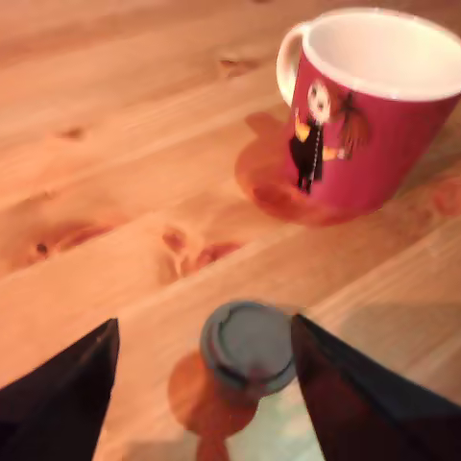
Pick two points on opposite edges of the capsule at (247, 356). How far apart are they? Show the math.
Physical size ~ 3.4 cm
Endpoints: (244, 300), (250, 396)
Size in the image = sqrt((250 - 244)**2 + (396 - 300)**2) = 96 px
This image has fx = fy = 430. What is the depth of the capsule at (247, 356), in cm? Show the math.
Depth = focal length * physical size / size in the image = 430 * 3.4 / 96 = 15.2 cm
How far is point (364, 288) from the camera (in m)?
0.22
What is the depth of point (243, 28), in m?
0.39
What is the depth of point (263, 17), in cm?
40.8
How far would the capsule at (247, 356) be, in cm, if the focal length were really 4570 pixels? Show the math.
Depth = focal length * physical size / size in the image = 4570 * 3.4 / 96 = 161.9 cm
